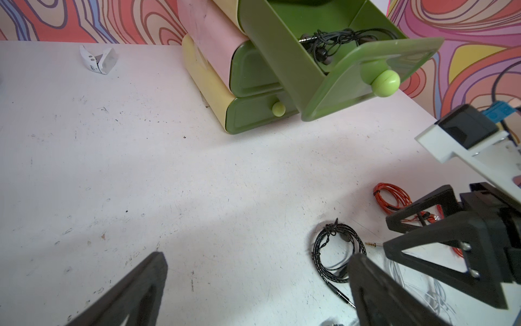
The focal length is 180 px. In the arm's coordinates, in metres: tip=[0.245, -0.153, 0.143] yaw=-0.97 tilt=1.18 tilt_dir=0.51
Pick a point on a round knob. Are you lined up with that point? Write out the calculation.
Round knob: at (386, 84)
Where the gripper would land, going straight down: (234, 293)
Offset right in the picture ≈ 0.114 m
Offset up in the picture ≈ 0.139 m
Picture right, in the arm's axes = (cos(yaw), sin(yaw)) = (cos(-0.97), sin(-0.97)) = (0.565, -0.825)
Picture up, in the arm's axes = (-sin(yaw), cos(yaw)) = (0.825, 0.565)
Move = offset right × picture right + offset up × picture up = 0.114 × (0.565, -0.825) + 0.139 × (0.825, 0.565) = (0.179, -0.016) m
Goal = tip + move = (0.245, -0.153) + (0.179, -0.016) = (0.424, -0.169) m
Length of the move = √(0.179² + (-0.016)²) = 0.180 m
Lined up (within 0.02 m)? 0.180 ≥ 0.02, so no
